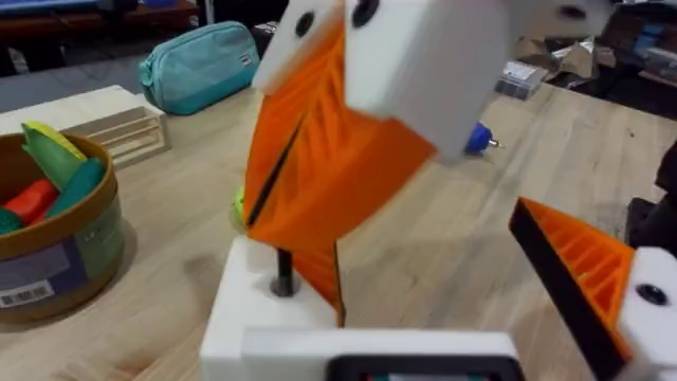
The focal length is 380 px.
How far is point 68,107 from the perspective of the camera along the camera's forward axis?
46.2 cm

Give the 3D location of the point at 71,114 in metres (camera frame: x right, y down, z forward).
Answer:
(-0.308, -0.093, 0.449)

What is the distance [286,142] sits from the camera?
148mm

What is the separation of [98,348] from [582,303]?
317 mm

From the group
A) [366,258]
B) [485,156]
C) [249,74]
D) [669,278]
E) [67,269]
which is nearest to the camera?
[669,278]

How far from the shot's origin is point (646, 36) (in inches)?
55.49

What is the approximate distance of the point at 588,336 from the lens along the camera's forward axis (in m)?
0.09

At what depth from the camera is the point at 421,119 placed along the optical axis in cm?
10.8

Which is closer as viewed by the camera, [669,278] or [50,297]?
[669,278]

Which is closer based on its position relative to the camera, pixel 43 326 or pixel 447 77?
pixel 447 77

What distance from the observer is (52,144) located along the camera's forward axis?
0.31m

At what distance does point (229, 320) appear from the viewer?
11.4 centimetres

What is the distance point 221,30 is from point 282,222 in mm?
593

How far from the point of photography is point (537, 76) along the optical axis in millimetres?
792

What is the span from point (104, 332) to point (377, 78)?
30.4cm

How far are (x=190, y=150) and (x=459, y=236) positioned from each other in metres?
0.35

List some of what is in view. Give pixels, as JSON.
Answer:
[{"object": "holder", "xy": [316, 328]}]

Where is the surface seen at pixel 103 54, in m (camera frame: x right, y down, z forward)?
(-0.861, -0.518, 1.425)
